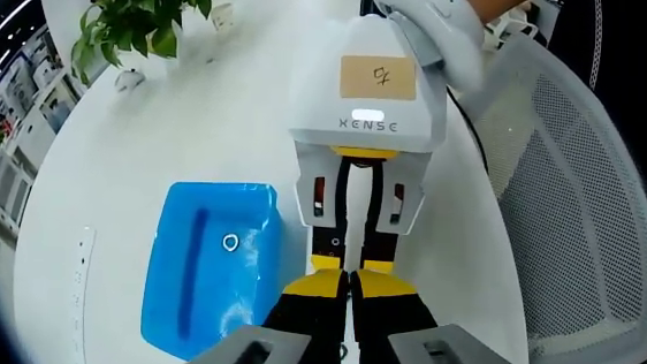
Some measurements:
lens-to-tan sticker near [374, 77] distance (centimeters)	8.4
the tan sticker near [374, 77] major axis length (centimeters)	2.7
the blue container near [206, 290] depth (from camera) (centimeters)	18.8
